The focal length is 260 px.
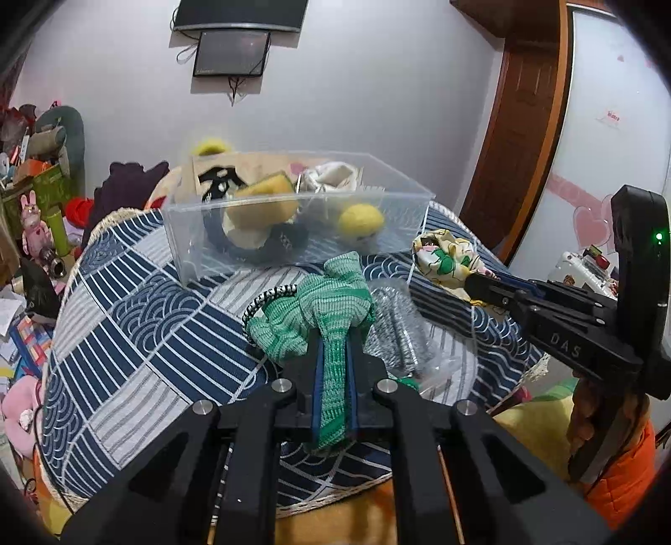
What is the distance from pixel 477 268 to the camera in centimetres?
18.7

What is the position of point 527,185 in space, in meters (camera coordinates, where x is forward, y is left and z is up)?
(1.510, -1.481, 0.661)

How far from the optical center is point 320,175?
0.27 m

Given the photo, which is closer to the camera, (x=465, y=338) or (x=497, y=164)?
(x=465, y=338)

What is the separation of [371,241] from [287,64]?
147.8 cm

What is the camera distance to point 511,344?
0.626ft

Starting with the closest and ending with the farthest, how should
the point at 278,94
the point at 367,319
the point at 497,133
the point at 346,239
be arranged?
the point at 367,319 → the point at 346,239 → the point at 278,94 → the point at 497,133

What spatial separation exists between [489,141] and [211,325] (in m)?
2.48

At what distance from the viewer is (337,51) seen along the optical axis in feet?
3.75

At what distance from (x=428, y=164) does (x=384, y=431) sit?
2187 mm

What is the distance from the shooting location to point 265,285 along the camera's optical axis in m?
0.22

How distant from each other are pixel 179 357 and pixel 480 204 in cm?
242.1

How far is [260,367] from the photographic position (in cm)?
15.8

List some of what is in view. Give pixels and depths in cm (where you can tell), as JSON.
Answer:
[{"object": "yellow ball", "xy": [361, 220], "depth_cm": 23.6}, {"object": "clear plastic bag", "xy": [399, 331]}, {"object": "wooden door", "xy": [520, 126], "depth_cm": 143.9}, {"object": "clear plastic box", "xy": [294, 247]}, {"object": "green knitted dinosaur toy", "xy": [323, 302], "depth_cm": 11.4}]

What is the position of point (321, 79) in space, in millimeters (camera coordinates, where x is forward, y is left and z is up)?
(1243, 88, 1157)

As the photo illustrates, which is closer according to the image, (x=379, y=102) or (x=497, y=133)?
(x=379, y=102)

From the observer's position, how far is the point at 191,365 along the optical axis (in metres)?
0.15

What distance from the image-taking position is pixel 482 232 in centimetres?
202.0
